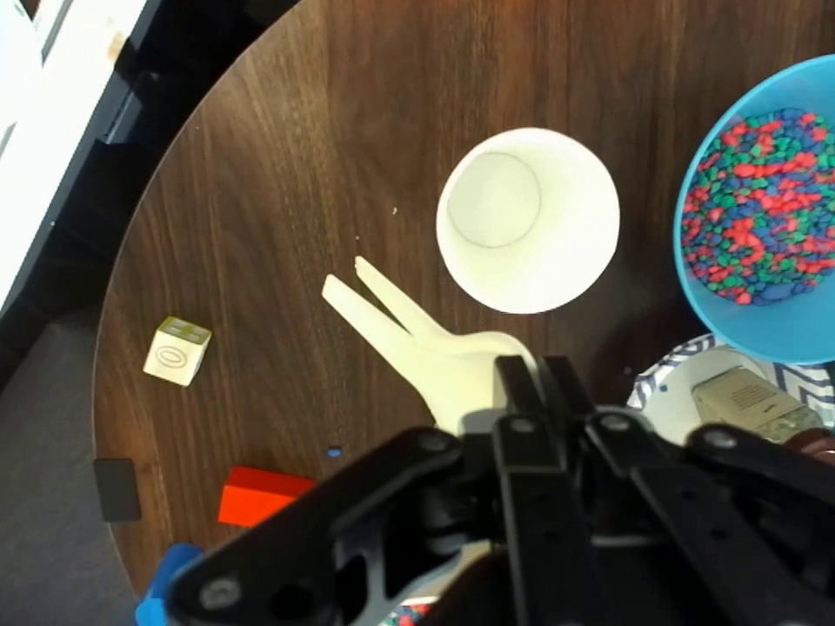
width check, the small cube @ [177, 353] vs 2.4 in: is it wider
no

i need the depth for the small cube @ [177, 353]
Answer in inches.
16.0 in

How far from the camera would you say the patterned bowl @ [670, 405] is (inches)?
18.0 in

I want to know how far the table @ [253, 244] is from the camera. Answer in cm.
41.7 cm

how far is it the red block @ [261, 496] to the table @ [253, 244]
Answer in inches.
6.8 in

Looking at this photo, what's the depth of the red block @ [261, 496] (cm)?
44.3 cm

